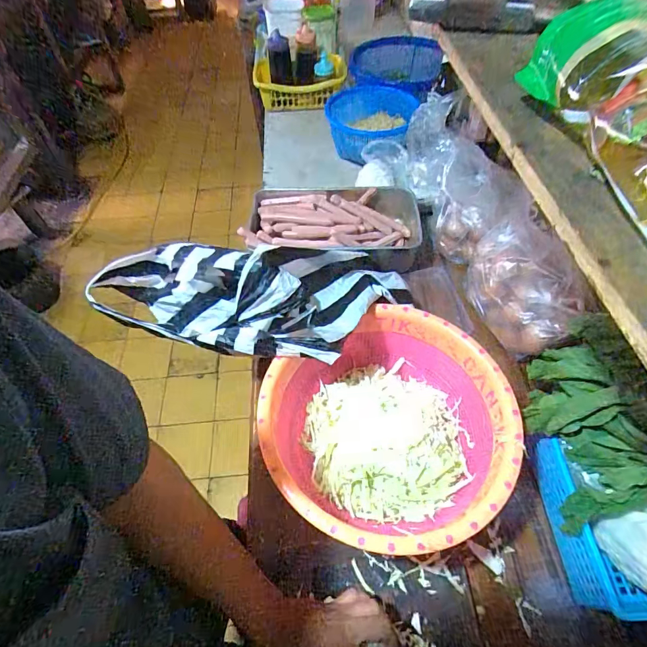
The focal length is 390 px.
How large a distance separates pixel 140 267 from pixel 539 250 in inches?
24.72

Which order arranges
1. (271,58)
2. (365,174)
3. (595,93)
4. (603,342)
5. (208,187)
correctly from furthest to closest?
(208,187), (271,58), (365,174), (603,342), (595,93)

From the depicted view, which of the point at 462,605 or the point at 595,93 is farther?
the point at 462,605

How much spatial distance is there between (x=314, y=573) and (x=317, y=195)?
669 millimetres

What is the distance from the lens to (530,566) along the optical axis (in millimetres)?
515

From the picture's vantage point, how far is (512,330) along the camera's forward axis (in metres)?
0.676

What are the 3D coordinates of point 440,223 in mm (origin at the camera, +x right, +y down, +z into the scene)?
(243, -207, 811)

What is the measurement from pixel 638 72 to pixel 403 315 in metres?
0.368

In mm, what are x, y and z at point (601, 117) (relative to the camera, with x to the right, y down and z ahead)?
(191, -141, 269)

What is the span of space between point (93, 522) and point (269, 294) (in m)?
0.292

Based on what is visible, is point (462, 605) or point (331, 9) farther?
point (331, 9)

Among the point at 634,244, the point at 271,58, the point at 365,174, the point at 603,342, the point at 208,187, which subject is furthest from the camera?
the point at 208,187

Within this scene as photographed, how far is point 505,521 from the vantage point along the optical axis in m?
0.546

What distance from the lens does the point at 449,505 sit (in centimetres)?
51.2

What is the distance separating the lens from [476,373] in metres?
0.542

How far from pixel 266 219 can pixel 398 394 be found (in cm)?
43.8

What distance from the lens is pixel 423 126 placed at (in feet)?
2.631

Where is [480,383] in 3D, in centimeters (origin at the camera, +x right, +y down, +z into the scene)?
(21.6, 8.2, 53.8)

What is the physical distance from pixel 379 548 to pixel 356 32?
1967 millimetres

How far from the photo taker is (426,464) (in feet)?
1.692

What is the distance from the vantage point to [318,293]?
0.575 metres

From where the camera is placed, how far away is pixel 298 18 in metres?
1.088

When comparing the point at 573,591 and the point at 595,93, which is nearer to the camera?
the point at 595,93
